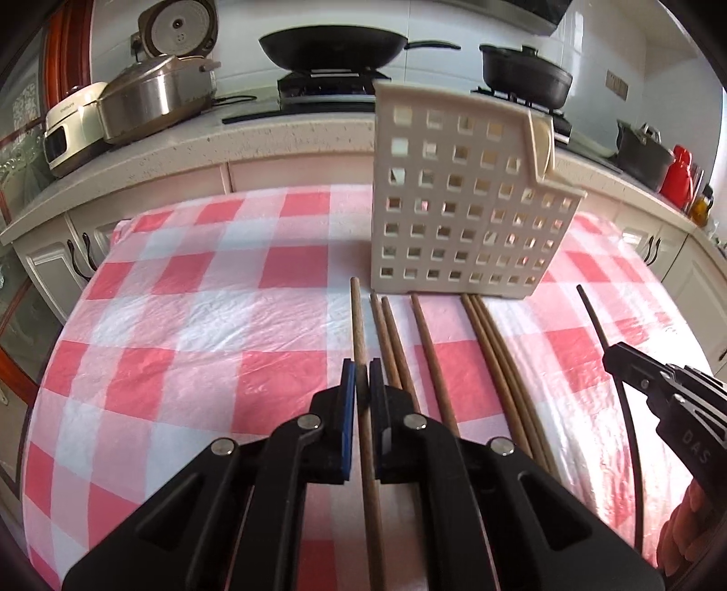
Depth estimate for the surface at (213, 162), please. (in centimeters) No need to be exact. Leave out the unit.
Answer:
29
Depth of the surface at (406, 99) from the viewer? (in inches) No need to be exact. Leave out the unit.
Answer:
4
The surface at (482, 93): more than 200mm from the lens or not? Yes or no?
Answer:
yes
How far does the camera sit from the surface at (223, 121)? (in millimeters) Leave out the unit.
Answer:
312
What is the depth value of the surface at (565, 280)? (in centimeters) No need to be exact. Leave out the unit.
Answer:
24
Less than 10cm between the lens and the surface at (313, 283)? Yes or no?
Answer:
no
